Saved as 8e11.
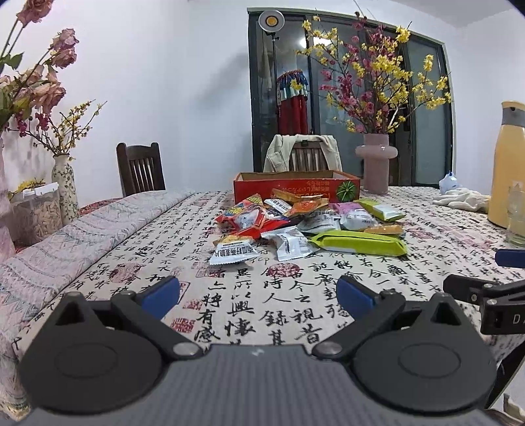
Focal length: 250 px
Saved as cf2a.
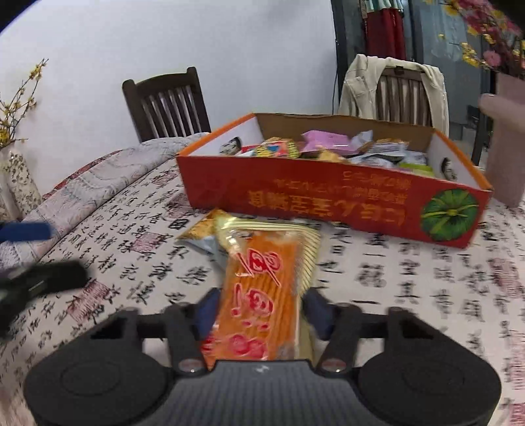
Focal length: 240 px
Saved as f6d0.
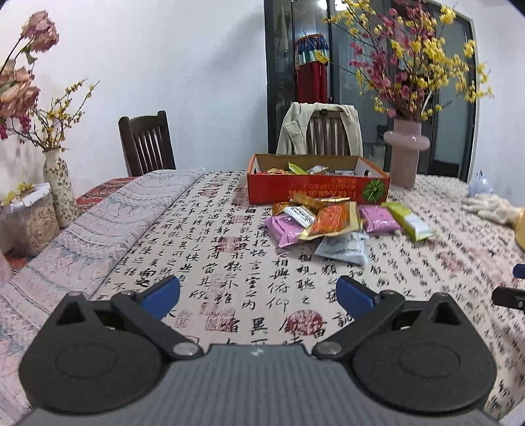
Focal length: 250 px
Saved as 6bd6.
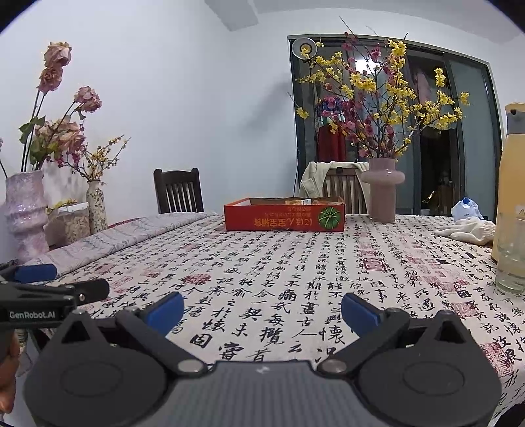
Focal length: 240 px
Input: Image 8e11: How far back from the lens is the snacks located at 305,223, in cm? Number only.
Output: 43.0
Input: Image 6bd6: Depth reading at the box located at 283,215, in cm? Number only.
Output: 62.5
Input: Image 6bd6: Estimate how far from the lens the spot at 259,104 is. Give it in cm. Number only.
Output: 202.4
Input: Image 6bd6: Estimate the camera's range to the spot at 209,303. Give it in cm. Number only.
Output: 28.0
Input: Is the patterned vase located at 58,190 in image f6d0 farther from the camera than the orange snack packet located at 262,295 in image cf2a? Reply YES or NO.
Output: YES.
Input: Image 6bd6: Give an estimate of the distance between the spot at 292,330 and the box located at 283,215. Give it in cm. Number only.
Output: 43.0
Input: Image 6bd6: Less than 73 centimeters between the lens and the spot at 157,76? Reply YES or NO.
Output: NO.
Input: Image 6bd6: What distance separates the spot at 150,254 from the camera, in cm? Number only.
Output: 48.5
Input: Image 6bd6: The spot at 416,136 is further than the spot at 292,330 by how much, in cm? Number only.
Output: 158.2
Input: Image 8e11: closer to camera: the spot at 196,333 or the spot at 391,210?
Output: spot at 196,333
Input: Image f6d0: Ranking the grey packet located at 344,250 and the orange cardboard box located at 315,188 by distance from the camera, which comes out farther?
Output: orange cardboard box
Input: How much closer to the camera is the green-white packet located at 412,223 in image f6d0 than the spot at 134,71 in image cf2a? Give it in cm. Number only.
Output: 25.5
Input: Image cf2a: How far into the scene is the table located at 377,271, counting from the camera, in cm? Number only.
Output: 18.0
